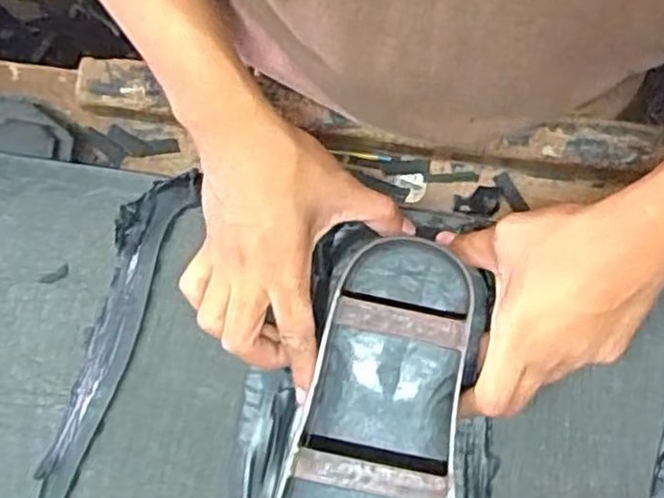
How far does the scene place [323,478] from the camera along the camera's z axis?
15.51 inches

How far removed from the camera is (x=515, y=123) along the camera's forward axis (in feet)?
1.378

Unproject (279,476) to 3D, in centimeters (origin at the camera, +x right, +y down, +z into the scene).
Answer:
(-2.8, 13.7, 43.8)

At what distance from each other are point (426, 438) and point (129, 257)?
218 millimetres

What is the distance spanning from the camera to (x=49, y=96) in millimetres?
566

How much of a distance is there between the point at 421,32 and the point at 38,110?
326 millimetres

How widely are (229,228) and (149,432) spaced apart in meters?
0.140

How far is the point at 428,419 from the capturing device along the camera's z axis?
0.429m

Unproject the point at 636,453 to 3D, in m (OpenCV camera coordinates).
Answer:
(0.189, 0.125, 0.416)

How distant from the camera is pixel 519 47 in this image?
0.336m

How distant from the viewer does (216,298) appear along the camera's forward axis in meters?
0.432

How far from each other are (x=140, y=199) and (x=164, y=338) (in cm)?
9.0

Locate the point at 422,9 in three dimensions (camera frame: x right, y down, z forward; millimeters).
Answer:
(43, -111, 319)

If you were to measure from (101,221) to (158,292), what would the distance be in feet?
0.203

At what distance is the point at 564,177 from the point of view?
50.2cm

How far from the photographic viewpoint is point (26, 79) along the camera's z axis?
0.572 m

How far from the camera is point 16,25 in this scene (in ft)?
5.018
